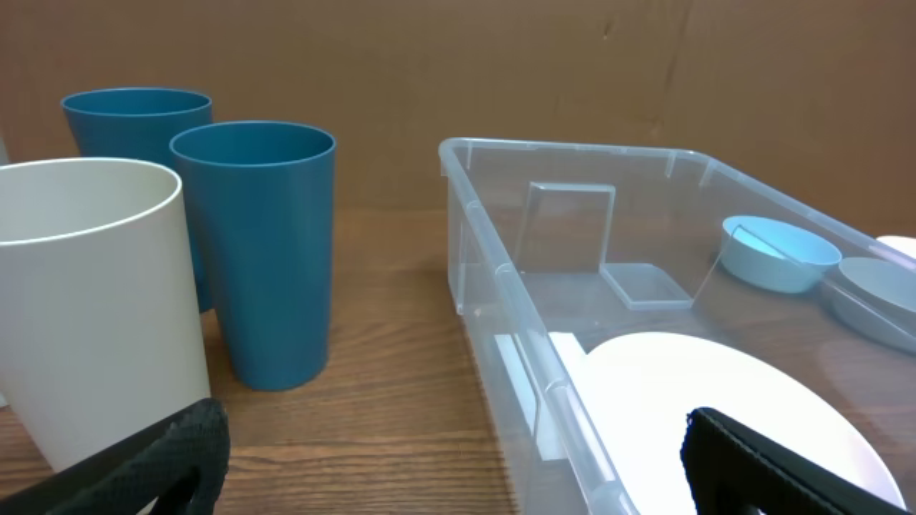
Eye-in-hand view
**Question:** Moving the blue cup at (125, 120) the greatest distance sideways to touch a side border, which border, left or right, would it touch?
**Answer:** right

**Question:** If this photo were placed immediately to the right of another photo, would the blue cup be closer to the join than to this photo's outer edge?
**Answer:** yes

**Question:** Should a rope on the small blue bowl at (777, 256) be pulled leftwards to centre it in the frame?
**Answer:** yes

